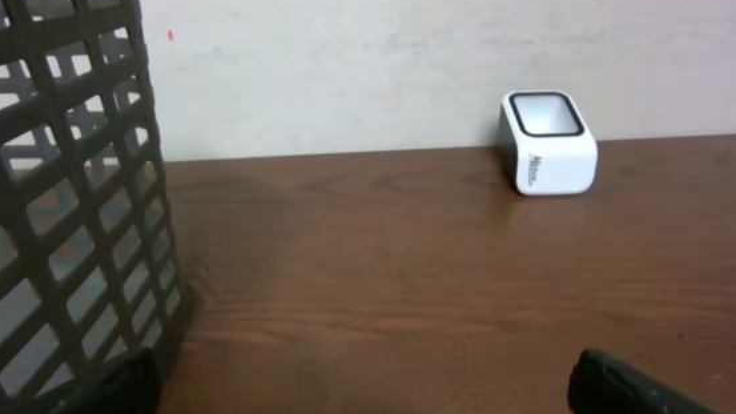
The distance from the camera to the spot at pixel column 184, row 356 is 309 mm.
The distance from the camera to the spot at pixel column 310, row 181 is 550 mm.
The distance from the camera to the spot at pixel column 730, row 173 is 534 mm.
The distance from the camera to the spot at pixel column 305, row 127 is 610 mm.
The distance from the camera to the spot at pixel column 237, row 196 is 519 mm.
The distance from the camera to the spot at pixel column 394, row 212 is 479 mm.
